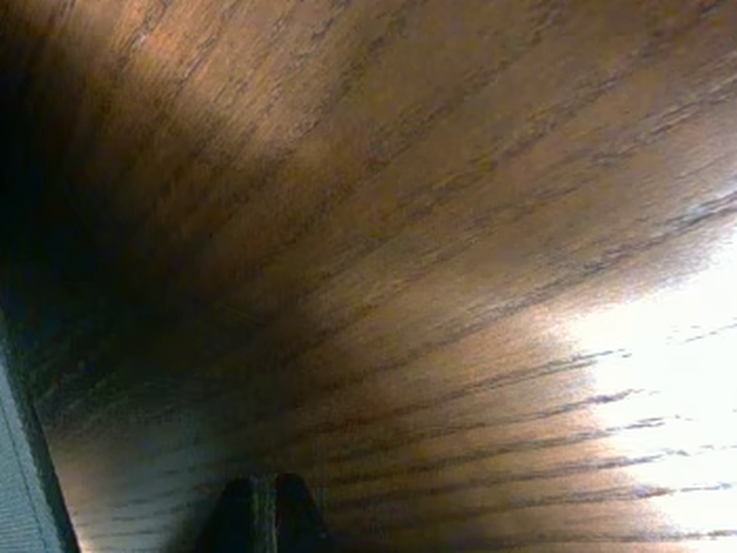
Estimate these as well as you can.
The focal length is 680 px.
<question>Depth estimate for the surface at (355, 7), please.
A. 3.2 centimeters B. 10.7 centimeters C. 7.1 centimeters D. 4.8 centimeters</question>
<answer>C.</answer>
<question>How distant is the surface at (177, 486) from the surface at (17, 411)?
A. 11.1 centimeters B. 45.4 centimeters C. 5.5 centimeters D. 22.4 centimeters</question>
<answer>A.</answer>
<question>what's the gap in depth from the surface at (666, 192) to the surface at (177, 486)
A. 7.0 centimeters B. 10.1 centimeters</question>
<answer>B.</answer>
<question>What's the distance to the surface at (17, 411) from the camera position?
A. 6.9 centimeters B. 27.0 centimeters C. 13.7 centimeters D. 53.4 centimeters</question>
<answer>A.</answer>
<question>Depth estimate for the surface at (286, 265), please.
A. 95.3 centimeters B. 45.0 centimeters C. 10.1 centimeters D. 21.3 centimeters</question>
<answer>C.</answer>
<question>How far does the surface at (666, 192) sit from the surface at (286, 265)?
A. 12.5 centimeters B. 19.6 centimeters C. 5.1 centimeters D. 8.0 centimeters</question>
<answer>C.</answer>
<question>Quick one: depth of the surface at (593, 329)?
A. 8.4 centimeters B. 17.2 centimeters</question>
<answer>A.</answer>
